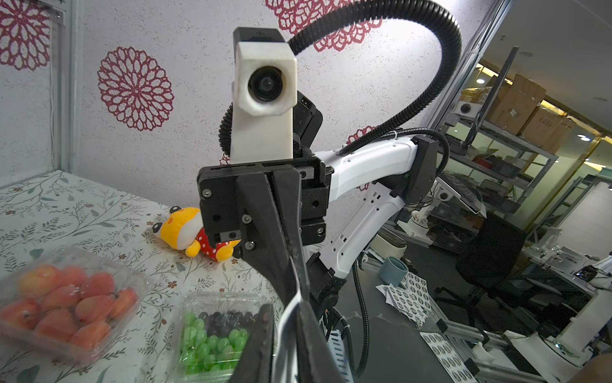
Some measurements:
How far away from the viewer does the surface at (x=182, y=170) sit? Reply in plain English.
The distance from the camera to the surface at (x=182, y=170) is 664 millimeters.

What's the distance from my viewpoint to the green-and-black grape box located at (x=209, y=337)? Reply in plain English.
The depth of the green-and-black grape box located at (x=209, y=337) is 346 millimeters.

how about the yellow plush toy located at (x=189, y=232), is it farther than 200 millimeters from the camera
Answer yes or no.
yes

How far back from the surface at (x=241, y=161) is the strawberry box located at (x=66, y=296) along the optical axis? Reply in plain English.
From the viewpoint, the strawberry box located at (x=66, y=296) is farther than the surface at (x=241, y=161) by approximately 133 millimeters.

